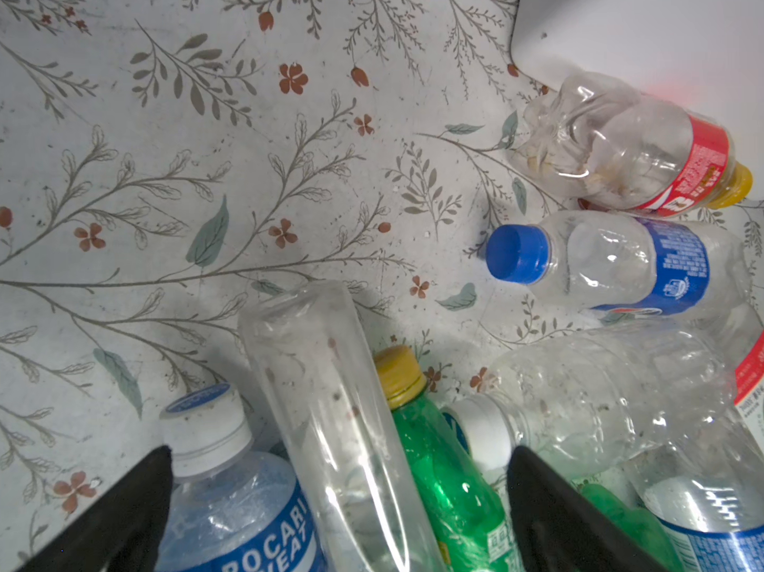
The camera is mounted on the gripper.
> Say right or left: where are the gripper jaws relative to the blue-labelled bottle located at (x=237, y=508) in the photo?
right
> To get the green bottle located at (x=439, y=469) over to the blue-labelled bottle located at (x=237, y=508), would it have to go right or left in the image?
left
> Should the gripper move up or down in the image if it needs to get away from the blue-labelled bottle located at (x=237, y=508)?
up
